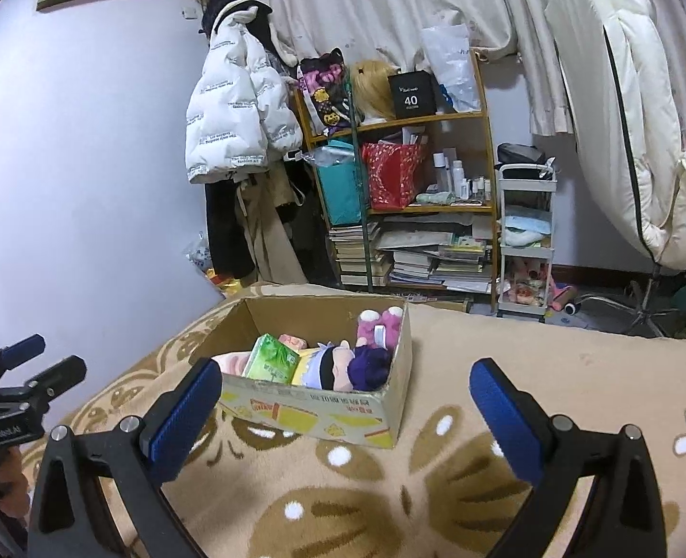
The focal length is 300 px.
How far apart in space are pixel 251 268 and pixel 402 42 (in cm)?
114.6

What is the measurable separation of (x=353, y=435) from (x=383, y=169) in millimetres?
931

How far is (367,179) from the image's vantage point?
1.065 meters

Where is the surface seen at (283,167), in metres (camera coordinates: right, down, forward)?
(-0.258, -0.479, 1.196)

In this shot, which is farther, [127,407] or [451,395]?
[127,407]

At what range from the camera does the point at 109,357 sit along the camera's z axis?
99.6cm

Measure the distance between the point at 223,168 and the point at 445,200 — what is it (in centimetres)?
78.0

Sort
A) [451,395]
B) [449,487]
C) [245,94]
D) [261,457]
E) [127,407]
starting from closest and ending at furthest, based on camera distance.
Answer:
[449,487]
[261,457]
[451,395]
[127,407]
[245,94]

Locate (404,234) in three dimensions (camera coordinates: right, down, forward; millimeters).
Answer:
(246, -179, 1156)

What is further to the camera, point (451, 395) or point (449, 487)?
point (451, 395)

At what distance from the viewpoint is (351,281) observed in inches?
51.47

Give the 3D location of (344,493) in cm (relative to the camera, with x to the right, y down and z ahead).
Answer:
(0.1, 22.6, 25.2)

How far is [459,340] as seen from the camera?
422mm

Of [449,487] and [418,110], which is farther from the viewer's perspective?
[418,110]

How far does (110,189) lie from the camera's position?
947mm

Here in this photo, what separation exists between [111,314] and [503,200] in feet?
5.271

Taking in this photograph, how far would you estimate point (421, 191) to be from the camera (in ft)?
3.619

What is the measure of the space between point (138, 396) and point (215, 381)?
1.588 feet

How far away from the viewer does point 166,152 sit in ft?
3.686

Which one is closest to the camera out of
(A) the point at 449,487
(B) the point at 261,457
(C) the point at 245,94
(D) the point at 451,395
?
(A) the point at 449,487

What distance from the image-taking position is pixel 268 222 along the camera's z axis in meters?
1.238

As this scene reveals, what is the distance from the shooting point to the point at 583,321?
0.853m

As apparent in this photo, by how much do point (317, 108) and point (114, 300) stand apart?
46.29 inches
